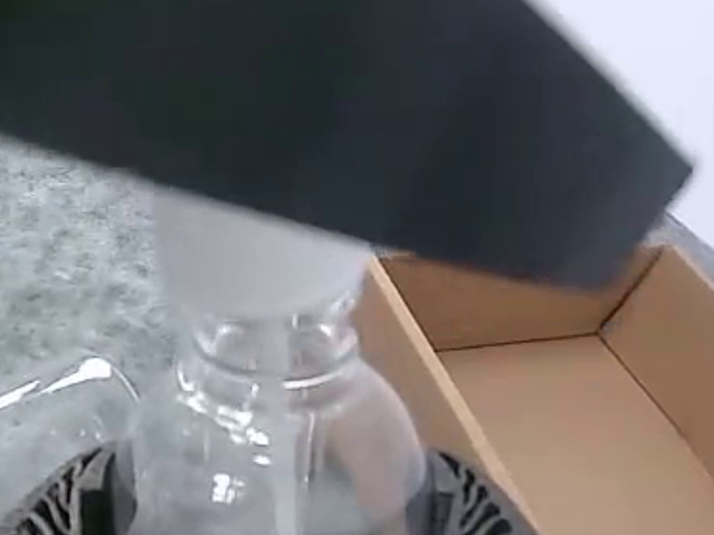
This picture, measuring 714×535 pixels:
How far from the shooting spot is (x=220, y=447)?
0.107 meters

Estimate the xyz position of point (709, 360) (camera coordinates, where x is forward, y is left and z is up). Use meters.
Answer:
(0.318, -0.126, -0.034)

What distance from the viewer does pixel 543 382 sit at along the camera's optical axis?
12.59 inches

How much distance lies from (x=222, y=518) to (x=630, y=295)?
0.264m

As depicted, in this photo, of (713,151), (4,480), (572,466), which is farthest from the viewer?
(713,151)

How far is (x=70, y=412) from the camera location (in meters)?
0.226

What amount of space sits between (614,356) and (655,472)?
0.054m

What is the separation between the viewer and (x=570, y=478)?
289 mm

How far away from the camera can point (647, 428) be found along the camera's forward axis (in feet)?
1.058

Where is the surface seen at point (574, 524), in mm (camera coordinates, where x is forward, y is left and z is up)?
(275, -68, -81)

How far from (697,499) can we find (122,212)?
0.221 metres

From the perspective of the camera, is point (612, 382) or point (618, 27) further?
point (618, 27)

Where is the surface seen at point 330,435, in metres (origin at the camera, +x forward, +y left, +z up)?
(0.108, 0.003, -0.021)

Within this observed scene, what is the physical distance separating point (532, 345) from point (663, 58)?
0.243 m

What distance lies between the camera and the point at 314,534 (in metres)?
0.112

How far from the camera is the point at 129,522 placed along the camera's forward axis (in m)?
0.116

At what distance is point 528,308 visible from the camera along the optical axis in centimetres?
32.7

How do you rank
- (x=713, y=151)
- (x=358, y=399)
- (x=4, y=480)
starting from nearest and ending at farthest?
(x=358, y=399) < (x=4, y=480) < (x=713, y=151)

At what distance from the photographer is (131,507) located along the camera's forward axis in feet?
0.378

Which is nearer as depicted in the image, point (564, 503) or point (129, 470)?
point (129, 470)

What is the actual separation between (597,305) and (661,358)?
0.030m

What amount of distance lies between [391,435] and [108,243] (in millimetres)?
186
